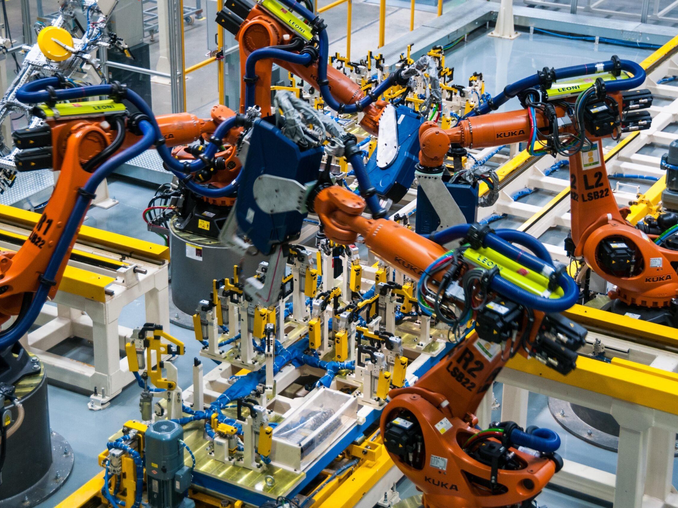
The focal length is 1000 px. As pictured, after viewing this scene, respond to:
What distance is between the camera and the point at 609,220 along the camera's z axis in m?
6.89

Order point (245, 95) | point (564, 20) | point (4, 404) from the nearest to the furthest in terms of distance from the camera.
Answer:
point (4, 404)
point (245, 95)
point (564, 20)

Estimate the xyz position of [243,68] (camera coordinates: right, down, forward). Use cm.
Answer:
(-74, -143, 773)

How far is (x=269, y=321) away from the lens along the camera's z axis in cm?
594

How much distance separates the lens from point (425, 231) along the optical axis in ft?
20.3

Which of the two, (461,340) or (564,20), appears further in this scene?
(564,20)

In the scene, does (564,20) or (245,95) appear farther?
(564,20)

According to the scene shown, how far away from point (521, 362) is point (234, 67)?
5.95 meters

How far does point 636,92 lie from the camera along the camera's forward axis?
6462mm

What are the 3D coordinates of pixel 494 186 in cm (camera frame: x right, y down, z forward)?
(100, -43, 644)

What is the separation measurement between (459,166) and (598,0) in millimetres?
11161

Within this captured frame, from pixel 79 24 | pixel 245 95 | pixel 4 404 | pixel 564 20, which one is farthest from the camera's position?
pixel 564 20

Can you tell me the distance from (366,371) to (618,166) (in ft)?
18.7

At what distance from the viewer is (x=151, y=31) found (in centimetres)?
1126

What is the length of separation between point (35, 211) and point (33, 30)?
2.03m

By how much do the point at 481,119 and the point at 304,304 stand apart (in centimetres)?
170

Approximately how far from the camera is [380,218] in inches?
189

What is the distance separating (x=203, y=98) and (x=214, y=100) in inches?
5.7

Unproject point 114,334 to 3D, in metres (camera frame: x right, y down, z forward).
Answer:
(-1.54, 0.56, 6.87)

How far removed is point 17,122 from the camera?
11721 mm

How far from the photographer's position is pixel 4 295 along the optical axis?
5.78 m

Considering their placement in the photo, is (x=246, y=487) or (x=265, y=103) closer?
(x=246, y=487)

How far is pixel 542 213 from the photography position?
9180 mm
